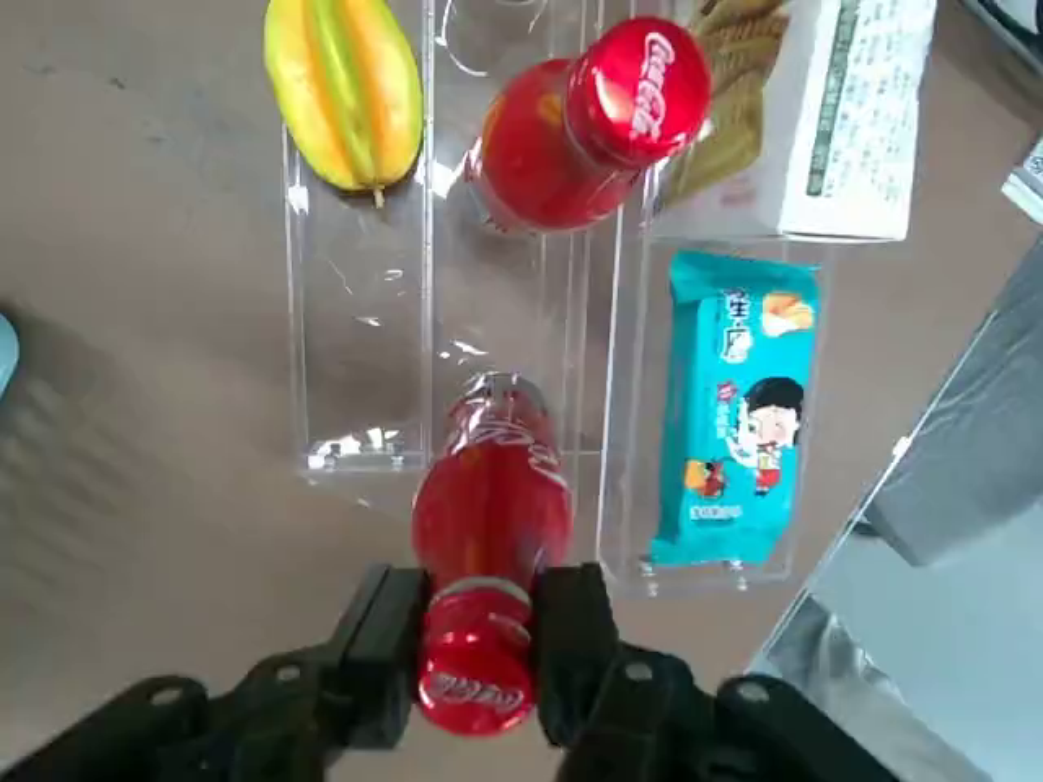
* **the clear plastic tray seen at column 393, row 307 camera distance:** 382 millimetres
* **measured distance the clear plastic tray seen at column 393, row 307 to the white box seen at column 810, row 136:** 276 millimetres
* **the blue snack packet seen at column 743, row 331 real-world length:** 116 millimetres
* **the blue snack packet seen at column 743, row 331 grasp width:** 50 millimetres
